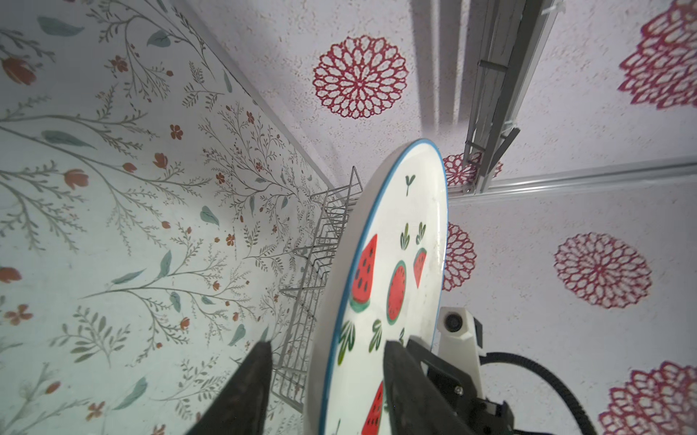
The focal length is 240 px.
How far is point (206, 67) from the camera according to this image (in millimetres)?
332

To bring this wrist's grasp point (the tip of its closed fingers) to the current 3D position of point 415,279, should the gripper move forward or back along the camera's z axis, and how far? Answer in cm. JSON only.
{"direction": "forward", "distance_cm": 12.1}

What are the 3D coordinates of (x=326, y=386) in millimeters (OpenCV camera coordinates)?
(-1, 54, 82)

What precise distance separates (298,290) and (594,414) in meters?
0.690

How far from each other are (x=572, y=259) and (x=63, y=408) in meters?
0.937

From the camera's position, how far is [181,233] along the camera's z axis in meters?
0.279

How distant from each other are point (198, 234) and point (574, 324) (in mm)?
835

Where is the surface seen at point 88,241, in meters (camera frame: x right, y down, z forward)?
(-0.199, 0.020, 0.203)

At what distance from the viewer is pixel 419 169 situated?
0.169 m

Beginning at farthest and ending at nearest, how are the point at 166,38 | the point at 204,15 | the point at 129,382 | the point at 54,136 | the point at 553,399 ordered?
the point at 553,399 > the point at 204,15 > the point at 166,38 > the point at 129,382 > the point at 54,136

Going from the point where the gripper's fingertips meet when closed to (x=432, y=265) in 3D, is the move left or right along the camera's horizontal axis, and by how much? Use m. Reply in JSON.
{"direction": "right", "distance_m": 0.104}

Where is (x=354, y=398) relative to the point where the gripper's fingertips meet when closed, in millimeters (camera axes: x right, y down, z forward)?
(15, 38, 33)

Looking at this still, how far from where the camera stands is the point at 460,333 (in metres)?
0.263

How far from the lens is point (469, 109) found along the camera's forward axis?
1.599 feet

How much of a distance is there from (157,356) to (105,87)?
0.245m

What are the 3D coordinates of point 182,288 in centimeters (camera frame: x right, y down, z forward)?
(-16.3, 7.6, 27.5)

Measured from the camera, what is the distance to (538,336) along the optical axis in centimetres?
60.4

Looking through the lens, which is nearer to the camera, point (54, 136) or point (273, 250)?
point (54, 136)

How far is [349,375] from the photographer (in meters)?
0.117

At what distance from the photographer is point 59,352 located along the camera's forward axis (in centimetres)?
18.2

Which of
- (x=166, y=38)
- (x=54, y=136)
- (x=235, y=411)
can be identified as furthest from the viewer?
(x=166, y=38)

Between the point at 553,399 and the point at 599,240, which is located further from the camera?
the point at 599,240

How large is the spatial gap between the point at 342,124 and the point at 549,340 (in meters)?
0.700

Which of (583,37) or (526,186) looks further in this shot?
(526,186)

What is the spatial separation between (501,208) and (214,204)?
2.557 feet

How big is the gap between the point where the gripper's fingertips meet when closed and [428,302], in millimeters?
179

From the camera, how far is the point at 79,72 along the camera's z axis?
0.206 m
